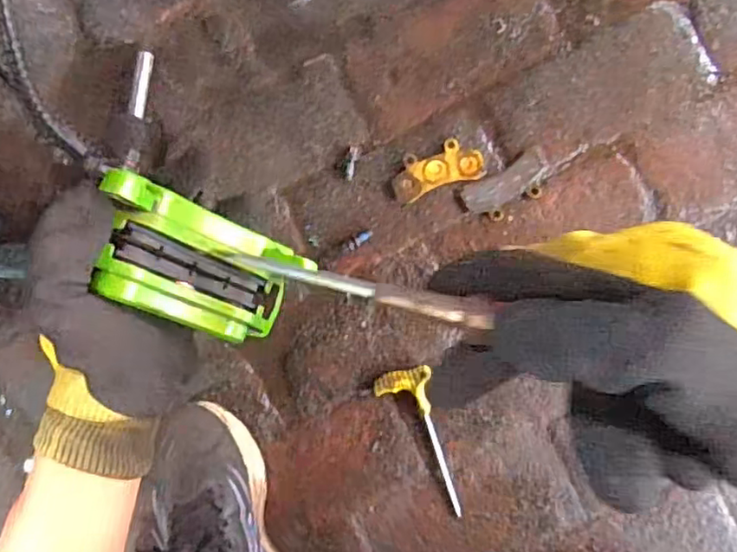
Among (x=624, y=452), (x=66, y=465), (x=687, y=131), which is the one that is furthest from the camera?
(x=687, y=131)

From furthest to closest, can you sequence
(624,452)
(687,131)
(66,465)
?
(687,131) → (66,465) → (624,452)

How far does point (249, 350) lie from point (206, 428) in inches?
3.23

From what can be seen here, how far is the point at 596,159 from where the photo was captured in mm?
560

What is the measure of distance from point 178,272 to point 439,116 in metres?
0.320

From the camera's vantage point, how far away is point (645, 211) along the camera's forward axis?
558 millimetres

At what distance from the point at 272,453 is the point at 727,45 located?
0.566 m

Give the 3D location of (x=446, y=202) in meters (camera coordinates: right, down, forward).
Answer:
(0.073, -0.069, 0.571)

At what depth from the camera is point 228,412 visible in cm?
58.2

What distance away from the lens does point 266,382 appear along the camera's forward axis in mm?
599

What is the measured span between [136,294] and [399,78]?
349 mm

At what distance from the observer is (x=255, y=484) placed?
1.891ft

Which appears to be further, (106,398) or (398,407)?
(398,407)

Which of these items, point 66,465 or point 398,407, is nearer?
point 66,465

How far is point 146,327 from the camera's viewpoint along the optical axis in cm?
34.0

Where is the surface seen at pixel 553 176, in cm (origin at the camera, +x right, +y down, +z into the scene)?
(17.1, -9.1, 56.4)

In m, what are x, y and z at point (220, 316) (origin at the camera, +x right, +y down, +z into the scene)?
(-0.085, 0.023, 0.354)

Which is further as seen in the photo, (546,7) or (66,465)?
(546,7)

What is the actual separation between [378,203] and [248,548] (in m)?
0.328

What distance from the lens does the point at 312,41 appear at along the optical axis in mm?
583

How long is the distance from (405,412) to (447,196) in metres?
0.207

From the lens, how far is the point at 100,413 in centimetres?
33.0

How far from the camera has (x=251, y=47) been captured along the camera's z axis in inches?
23.31
